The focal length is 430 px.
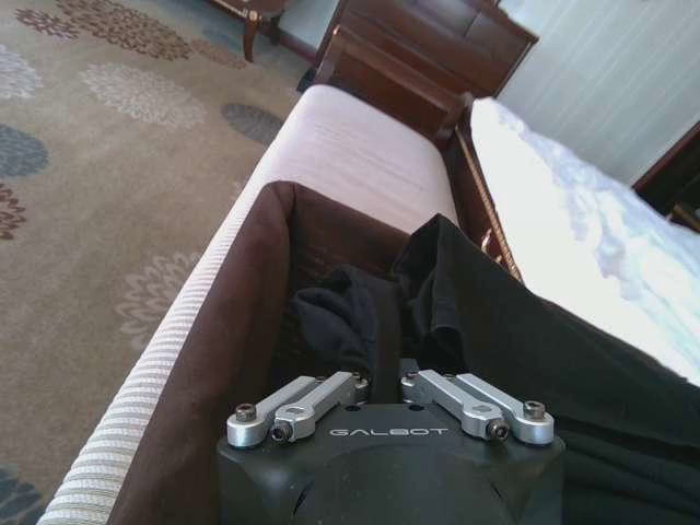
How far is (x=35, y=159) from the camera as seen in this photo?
1.138 meters

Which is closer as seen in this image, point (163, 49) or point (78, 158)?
point (78, 158)

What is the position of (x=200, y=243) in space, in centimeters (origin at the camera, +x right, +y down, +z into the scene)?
(-42.6, -7.0, 121.0)

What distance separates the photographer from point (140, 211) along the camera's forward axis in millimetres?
1189

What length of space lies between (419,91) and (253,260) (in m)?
1.288

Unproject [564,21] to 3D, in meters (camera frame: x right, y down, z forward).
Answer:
(1.433, -1.668, 2.891)

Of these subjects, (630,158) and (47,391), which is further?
(630,158)

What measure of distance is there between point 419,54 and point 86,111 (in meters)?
1.924

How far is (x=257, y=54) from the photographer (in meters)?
2.607

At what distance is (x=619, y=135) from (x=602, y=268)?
10.731 ft

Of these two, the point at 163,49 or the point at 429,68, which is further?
the point at 429,68

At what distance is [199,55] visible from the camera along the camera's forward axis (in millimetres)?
2180

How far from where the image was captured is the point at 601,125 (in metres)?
3.256

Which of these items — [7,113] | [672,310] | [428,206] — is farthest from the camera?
[7,113]

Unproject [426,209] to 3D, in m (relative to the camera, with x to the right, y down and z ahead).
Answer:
(0.168, -0.134, 0.985)

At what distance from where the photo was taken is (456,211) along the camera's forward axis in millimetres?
1191

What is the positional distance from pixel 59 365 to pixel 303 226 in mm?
727

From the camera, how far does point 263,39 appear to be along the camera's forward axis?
9.472ft

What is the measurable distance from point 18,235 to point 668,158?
396.2 cm

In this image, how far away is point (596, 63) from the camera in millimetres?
3023

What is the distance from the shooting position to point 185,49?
2.140 meters

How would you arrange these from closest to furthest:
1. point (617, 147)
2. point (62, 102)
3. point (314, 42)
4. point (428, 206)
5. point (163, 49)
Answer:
point (428, 206) < point (62, 102) < point (163, 49) < point (314, 42) < point (617, 147)

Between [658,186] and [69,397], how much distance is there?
3.968m
